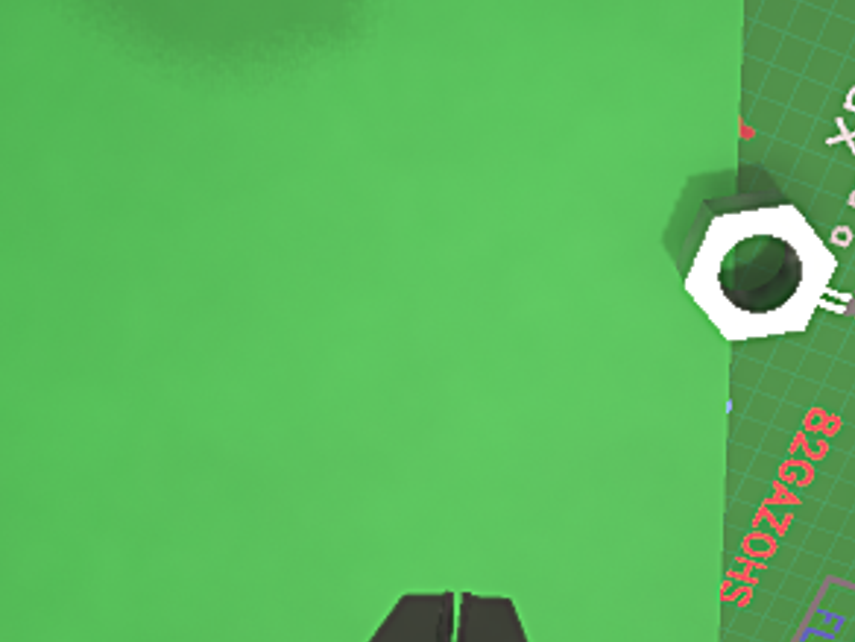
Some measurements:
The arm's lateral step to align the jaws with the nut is 6.8 cm right.
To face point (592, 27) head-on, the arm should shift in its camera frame up.
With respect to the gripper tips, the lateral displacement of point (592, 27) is 2.2 cm right.
